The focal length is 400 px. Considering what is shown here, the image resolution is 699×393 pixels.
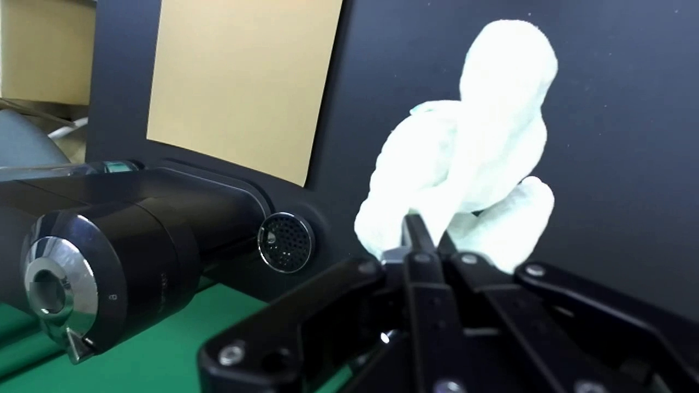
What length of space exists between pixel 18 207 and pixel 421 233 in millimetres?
428

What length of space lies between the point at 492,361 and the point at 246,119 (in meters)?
0.59

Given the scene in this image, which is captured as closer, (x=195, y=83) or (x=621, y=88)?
(x=621, y=88)

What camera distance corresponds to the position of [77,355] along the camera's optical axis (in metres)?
0.35

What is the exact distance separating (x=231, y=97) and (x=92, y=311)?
1.237 ft

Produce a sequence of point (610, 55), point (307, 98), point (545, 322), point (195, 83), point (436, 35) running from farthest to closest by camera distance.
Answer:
point (195, 83), point (307, 98), point (436, 35), point (610, 55), point (545, 322)

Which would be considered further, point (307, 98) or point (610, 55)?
point (307, 98)

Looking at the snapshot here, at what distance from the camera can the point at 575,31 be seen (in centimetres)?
46.2

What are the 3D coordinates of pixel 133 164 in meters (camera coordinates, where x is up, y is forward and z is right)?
(0.060, 0.693, -0.377)

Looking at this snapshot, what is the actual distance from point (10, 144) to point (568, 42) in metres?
1.57

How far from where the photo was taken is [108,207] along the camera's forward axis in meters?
0.40

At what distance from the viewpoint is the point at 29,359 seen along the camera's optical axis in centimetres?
66.9

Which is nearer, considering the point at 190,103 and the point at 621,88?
the point at 621,88

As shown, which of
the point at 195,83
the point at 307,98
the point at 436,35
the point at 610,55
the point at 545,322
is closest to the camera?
the point at 545,322

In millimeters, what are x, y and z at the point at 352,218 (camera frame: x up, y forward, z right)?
(-29, 582, 1)

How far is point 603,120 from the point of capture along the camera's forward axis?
0.46 m

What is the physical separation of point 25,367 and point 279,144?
0.57 m

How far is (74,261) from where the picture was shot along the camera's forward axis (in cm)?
34.7

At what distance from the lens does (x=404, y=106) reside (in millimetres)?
537

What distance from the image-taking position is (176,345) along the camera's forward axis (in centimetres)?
73.2

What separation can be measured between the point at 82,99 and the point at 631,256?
1.64 metres

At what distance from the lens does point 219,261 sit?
1.790 ft

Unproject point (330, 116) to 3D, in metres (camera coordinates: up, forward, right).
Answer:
(0.118, 0.575, -0.030)
